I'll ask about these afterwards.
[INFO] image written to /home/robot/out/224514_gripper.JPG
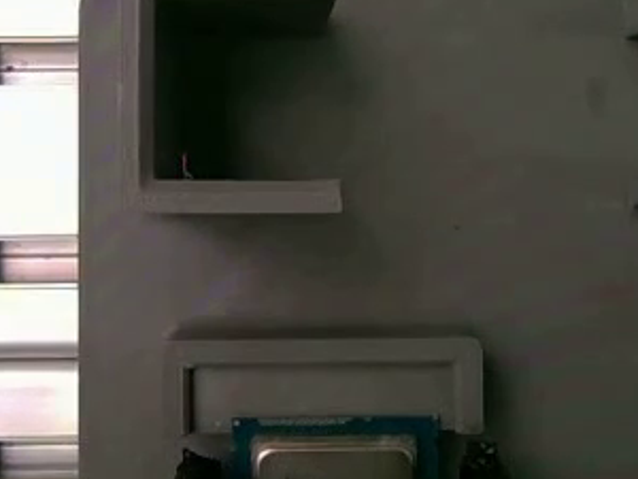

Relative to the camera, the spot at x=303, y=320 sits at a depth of 0.166 m.
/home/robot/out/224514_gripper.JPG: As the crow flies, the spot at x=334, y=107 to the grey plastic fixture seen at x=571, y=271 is 0.057 m.
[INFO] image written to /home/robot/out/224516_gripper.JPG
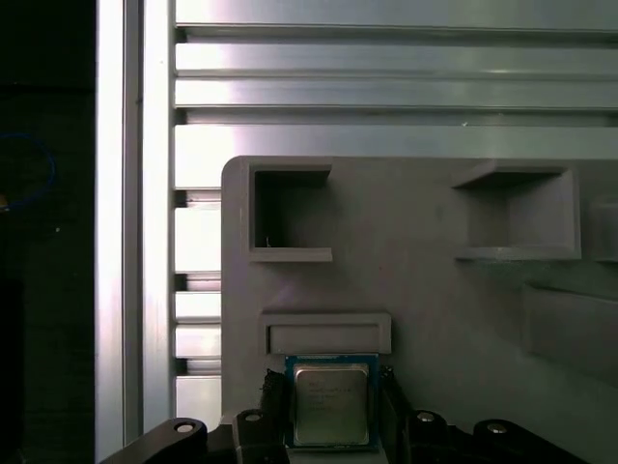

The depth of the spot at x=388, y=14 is 0.188 m.
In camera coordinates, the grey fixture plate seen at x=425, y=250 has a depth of 0.179 m.
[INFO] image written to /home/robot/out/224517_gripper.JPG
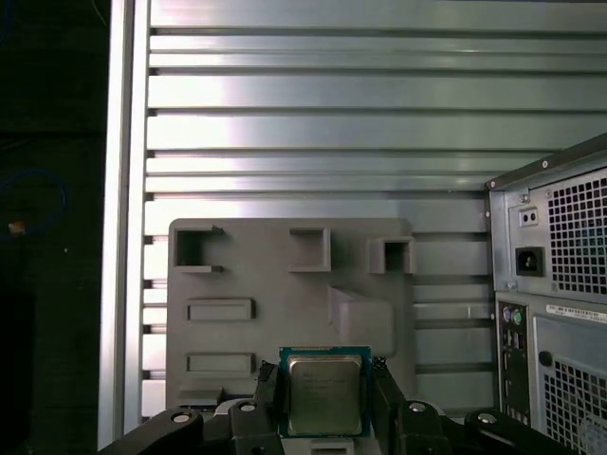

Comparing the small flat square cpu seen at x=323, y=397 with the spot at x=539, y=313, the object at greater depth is the spot at x=539, y=313.
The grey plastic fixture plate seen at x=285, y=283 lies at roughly 0.333 m from the camera.
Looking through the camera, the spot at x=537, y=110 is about 0.362 m away.
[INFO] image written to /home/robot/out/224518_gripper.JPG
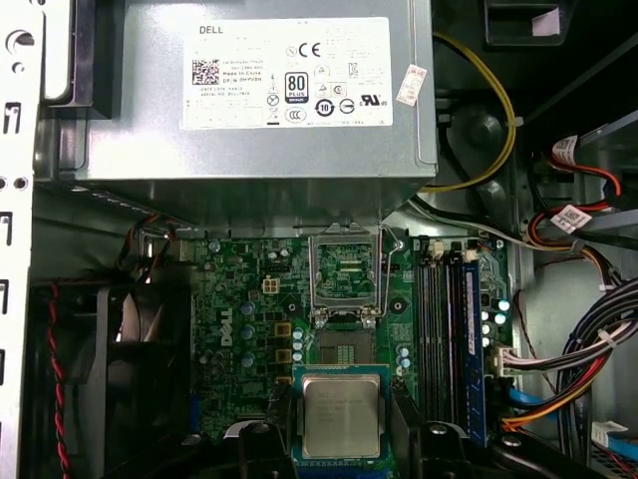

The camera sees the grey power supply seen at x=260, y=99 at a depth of 0.147 m.
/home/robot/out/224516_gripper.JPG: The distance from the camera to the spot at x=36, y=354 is 0.999 m.
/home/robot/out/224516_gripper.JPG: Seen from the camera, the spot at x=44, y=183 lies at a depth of 1.017 m.
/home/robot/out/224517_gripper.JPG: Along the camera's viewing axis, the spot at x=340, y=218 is 0.343 m out.
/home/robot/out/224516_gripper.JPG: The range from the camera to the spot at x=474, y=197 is 0.180 m.
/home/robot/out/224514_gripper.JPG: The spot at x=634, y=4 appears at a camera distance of 0.162 m.
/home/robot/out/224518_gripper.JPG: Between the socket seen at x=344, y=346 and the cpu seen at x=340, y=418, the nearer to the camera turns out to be the cpu.
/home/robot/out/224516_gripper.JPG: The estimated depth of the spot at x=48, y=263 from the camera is 1.010 m.
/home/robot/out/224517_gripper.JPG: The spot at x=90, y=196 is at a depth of 1.190 m.
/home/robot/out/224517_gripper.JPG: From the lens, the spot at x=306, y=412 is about 0.146 m away.
